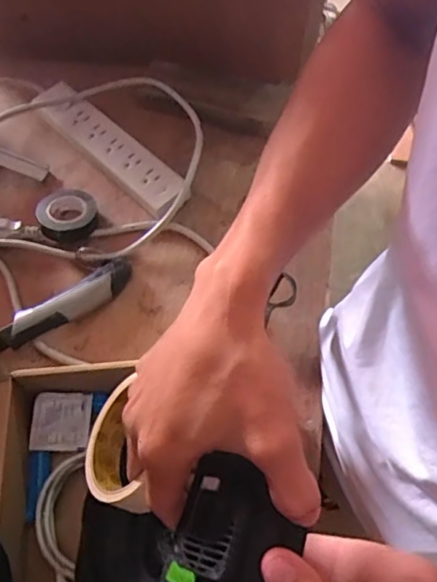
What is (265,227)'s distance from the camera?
306 millimetres

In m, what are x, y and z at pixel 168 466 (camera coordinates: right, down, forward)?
(-0.027, 0.092, 0.295)

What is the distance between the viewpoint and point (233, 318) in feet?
0.941

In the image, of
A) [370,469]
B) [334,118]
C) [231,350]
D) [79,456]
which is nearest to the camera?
[231,350]

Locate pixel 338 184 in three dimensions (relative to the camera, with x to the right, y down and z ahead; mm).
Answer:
(76, -69, 344)

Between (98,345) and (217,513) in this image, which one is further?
(98,345)

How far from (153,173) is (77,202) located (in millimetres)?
92

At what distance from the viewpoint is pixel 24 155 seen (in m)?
0.622

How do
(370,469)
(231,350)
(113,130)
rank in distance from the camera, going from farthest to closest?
(113,130) > (370,469) > (231,350)

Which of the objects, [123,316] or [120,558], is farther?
[123,316]

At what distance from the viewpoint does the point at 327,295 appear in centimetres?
55.6

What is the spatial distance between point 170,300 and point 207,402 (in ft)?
0.902

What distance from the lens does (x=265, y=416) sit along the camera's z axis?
0.276m

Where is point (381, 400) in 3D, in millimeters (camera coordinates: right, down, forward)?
(112, 75, 389)

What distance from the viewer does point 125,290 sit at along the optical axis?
1.814 ft

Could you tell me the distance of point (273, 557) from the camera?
0.921 feet

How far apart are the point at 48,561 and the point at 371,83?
0.423 metres

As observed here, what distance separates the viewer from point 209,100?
0.614m

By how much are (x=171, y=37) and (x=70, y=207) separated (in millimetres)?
365

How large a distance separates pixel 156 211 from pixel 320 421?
26.7 cm

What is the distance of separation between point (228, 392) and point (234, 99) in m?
0.439

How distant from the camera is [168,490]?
0.308m

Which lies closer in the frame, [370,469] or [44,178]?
[370,469]
